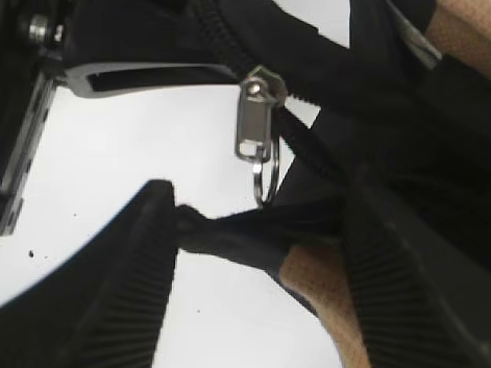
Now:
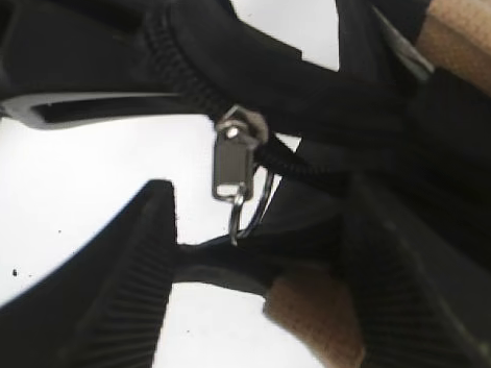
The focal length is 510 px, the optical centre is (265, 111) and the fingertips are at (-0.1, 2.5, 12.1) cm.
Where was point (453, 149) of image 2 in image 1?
[459, 128]
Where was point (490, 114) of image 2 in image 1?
out of view
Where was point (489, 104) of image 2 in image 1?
out of view
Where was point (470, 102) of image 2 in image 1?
[475, 86]
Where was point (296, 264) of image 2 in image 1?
[309, 236]
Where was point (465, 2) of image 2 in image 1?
out of view
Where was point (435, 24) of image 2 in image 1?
[444, 13]
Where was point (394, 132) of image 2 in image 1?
[405, 113]
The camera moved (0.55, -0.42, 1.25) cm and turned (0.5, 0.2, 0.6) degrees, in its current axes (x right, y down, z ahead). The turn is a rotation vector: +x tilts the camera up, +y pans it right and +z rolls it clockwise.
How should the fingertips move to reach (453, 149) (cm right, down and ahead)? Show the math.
In image 1: (459, 128)
Lens distortion: small
With the camera's turn undone = (459, 128) rotated by (-0.5, -0.2, -0.6) degrees = (457, 130)
Disparity in y = 130 - 149 = -19 px
Pixels from centre = 130 - 111 = 19 px
Depth = (focal length * move down - pixels from centre * move ahead) / disparity = (510 * (-0.42) - 19 * 1.25) / (-19) = (-214.2 - 23.75) / (-19) = -237.95 / (-19) = 12.5 cm
Right of the camera = (x - centre x) * depth / focal length = (453 - 265) * 12.5 / 510 = 4.6 cm
Down from the camera = (y - centre y) * depth / focal length = (149 - 111) * 12.5 / 510 = 0.9 cm
From the fingertips = (right, down, depth) - fingertips = (4.6, 0.9, 12.5) - (-0.1, 2.5, 12.1) = (4.7, -1.6, 0.4) cm
Is that point where the fingertips would close? maybe
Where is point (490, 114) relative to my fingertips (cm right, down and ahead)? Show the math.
In image 1: out of view, so can't triangulate
Depth by eye: about 13.2 cm
Right of the camera = (x - centre x) * depth / focal length = (490 - 265) * 13.2 / 510 = 5.8 cm
Down from the camera = (y - centre y) * depth / focal length = (114 - 111) * 13.2 / 510 = 0.1 cm
From the fingertips = (right, down, depth) - fingertips = (5.8, 0.1, 13.2) - (-0.1, 2.5, 12.1) = (5.9, -2.4, 1.1) cm
Is that point where the fingertips would close? no
